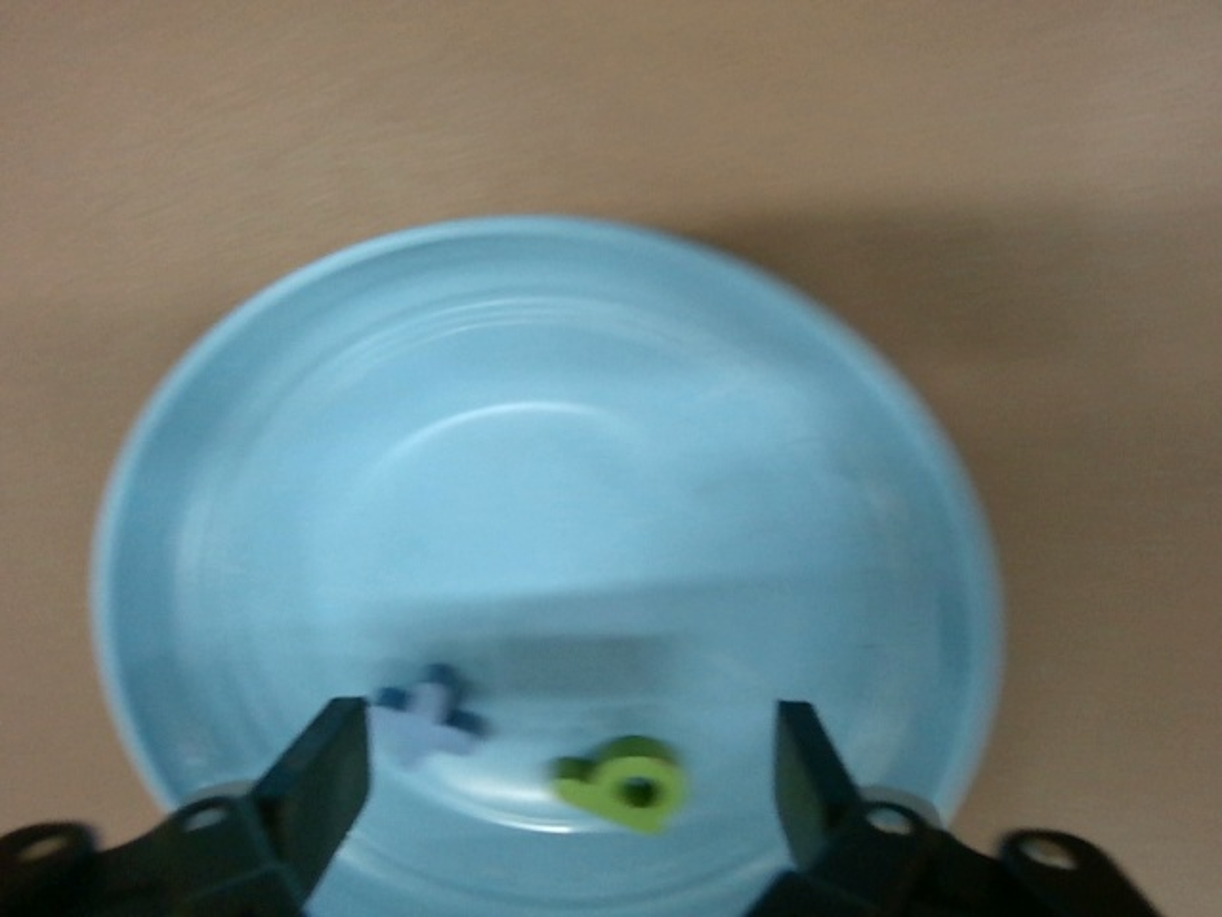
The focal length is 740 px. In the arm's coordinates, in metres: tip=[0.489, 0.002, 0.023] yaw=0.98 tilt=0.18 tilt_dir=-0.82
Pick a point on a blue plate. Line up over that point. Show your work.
Blue plate: at (575, 463)
Going straight down, the gripper lands at: (581, 680)
Gap right in the image ≈ 0.001 m
Gap up in the image ≈ 0.058 m
Image right, in the arm's axes = (cos(yaw), sin(yaw)) = (cos(0.98), sin(0.98)) = (0.557, 0.830)
Image up, in the arm's axes = (-sin(yaw), cos(yaw)) = (-0.830, 0.557)
Move = gap right × image right + gap up × image up = 0.001 × (0.557, 0.830) + 0.058 × (-0.830, 0.557) = (-0.048, 0.033) m
New position = tip + move = (0.489, 0.002) + (-0.048, 0.033) = (0.441, 0.035) m
Length of the move = √((-0.048)² + 0.033²) = 0.058 m
Lined up before moving (within 0.02 m)? 0.058 ≥ 0.02, so no
